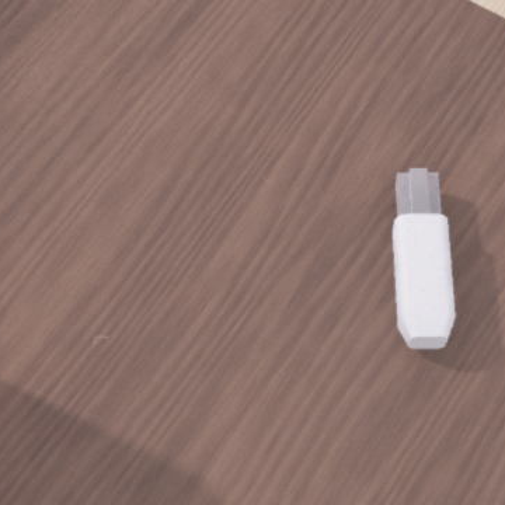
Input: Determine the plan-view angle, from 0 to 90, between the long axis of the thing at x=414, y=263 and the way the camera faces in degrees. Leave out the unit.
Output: 4
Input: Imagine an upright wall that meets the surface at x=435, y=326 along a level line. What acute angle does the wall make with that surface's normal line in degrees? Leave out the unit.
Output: 20
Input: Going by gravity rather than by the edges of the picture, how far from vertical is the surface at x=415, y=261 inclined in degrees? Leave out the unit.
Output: 89
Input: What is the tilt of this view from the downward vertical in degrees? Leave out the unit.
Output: 27
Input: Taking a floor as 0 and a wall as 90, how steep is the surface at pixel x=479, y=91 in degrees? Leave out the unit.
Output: 0
